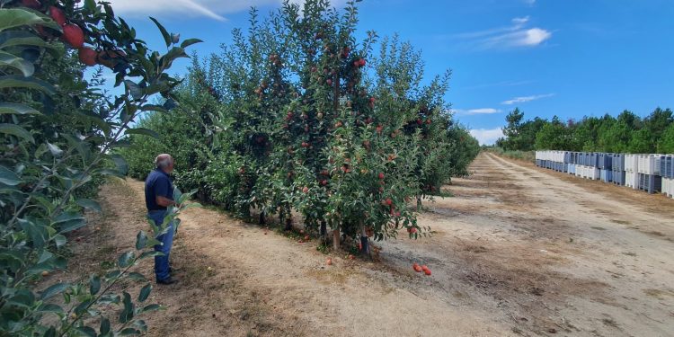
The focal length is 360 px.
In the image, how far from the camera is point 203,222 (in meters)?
8.05

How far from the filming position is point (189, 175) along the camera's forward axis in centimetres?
1012

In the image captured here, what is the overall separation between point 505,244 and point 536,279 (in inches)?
79.7

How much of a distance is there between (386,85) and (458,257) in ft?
11.7

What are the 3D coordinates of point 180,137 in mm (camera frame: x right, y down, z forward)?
(-4920, -987, 11219)

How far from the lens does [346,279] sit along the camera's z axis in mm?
4773

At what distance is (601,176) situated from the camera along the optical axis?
22203 mm

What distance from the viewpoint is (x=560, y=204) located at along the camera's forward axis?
1324cm

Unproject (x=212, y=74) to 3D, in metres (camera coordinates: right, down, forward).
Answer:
(-3.58, -2.71, 10.27)

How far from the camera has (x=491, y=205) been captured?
12672 mm

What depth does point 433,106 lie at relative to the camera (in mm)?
9406

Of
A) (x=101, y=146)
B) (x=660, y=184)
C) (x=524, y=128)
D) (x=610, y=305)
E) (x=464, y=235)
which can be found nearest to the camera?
(x=101, y=146)

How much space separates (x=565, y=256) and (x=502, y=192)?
10.6m

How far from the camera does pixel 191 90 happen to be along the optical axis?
11.7m

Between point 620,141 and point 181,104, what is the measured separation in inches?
1664

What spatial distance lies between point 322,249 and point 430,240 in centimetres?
257

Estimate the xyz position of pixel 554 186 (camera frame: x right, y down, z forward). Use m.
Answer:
(12.11, 1.00, 19.95)

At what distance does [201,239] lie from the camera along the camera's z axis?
669 centimetres

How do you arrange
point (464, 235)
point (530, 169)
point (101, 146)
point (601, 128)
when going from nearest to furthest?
point (101, 146) < point (464, 235) < point (530, 169) < point (601, 128)

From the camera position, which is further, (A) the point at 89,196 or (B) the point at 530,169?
(B) the point at 530,169

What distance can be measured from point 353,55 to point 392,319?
4139 mm

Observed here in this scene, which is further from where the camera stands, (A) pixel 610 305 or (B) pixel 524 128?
(B) pixel 524 128
